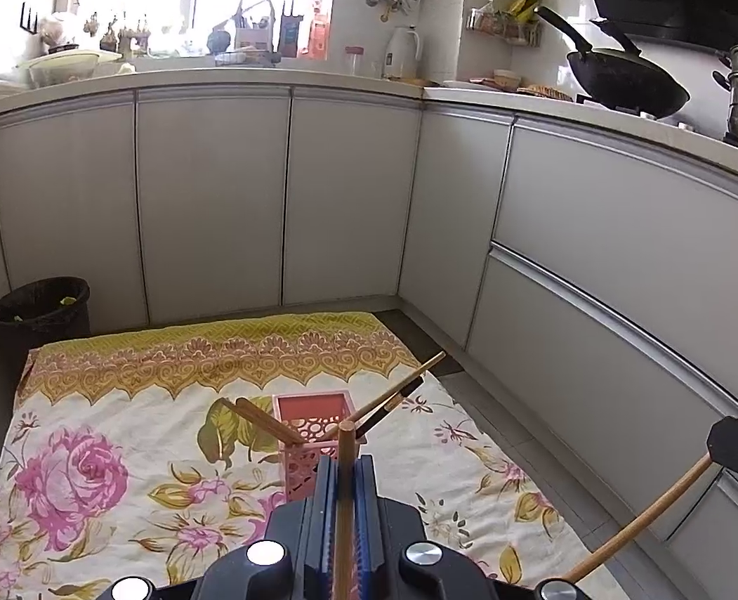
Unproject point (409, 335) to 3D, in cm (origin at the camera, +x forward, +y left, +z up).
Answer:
(141.0, -13.3, -11.4)

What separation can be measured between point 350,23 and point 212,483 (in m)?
1.733

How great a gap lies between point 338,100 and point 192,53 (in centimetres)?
74.0

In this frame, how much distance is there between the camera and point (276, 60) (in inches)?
53.13

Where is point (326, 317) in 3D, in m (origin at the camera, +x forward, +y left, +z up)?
(0.765, 0.074, -0.030)

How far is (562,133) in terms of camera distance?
80.5 centimetres

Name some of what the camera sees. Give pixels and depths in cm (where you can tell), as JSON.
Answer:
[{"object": "flowered cloth", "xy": [80, 464], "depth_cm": 38.6}, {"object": "pink holder", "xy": [317, 425], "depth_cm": 41.7}, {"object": "wooden chopstick", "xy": [340, 578]}]

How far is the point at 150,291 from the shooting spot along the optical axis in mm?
1096

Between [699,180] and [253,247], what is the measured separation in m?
1.083

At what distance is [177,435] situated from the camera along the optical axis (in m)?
0.465

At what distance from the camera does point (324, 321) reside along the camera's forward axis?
75.2 cm

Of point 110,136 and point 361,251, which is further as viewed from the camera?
point 361,251

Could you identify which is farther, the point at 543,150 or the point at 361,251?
the point at 361,251

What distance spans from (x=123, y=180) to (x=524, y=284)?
3.308 feet

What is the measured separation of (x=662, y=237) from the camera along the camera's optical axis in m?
0.633

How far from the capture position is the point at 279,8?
1409 mm

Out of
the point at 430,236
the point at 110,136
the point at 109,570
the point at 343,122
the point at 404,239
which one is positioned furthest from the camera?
the point at 404,239

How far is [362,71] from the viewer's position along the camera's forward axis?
1.576 meters
